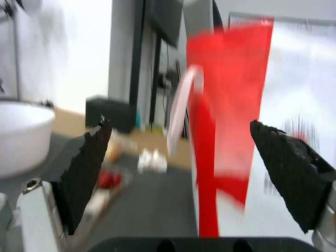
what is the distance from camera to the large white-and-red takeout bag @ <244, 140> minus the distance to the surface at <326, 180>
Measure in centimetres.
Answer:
Around 13.1 centimetres.
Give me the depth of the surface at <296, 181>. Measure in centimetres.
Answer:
Around 8.2 centimetres.
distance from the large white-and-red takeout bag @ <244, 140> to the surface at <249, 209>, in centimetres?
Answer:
Around 6.2 centimetres.
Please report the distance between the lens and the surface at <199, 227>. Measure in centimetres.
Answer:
Around 27.4 centimetres.
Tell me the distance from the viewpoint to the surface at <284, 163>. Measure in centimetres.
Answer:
Around 8.9 centimetres.
